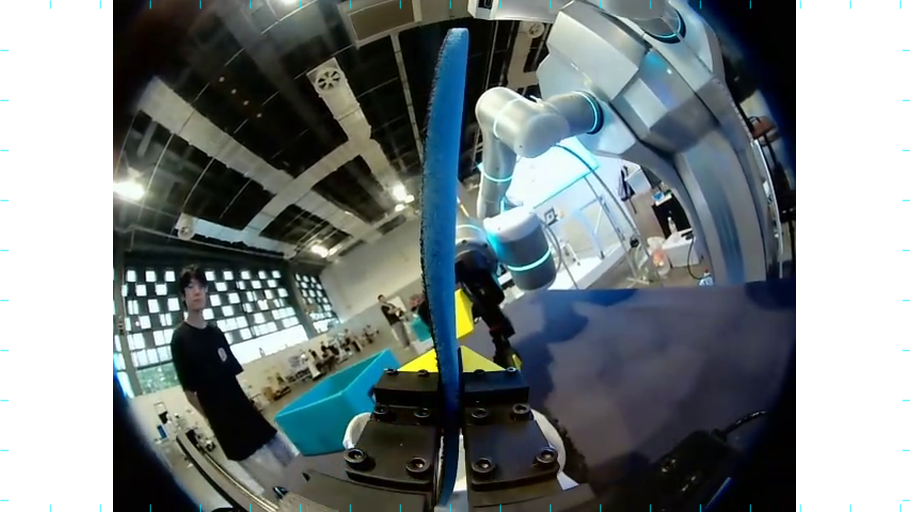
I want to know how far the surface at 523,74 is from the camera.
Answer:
4.54 m.
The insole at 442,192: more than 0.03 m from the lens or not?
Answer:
Yes.
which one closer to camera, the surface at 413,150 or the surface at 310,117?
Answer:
The surface at 310,117.
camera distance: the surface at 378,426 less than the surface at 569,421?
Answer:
Yes.
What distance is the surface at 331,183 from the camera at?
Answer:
5.94 m.
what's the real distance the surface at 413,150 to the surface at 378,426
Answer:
7.52 m.
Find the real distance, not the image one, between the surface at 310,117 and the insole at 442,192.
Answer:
6.06 m.
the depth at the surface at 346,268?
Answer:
8.17 m.
